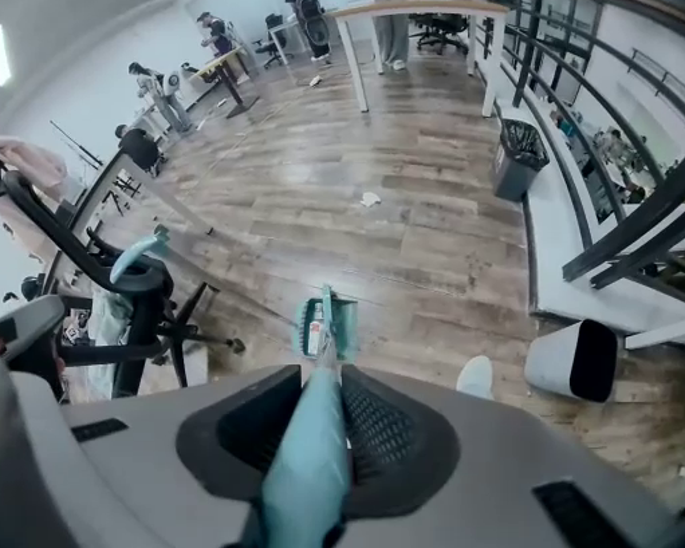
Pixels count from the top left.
### Tell me the distance between the camera and the dustpan at pixel [350, 316].
0.83 m

### Taking depth into account, what's the distance between the spot at pixel [191, 300] and the spot at pixel [145, 165]?
3.07 m

### The spot at pixel [369, 280] or the spot at pixel [223, 122], which one's closer?
The spot at pixel [369, 280]

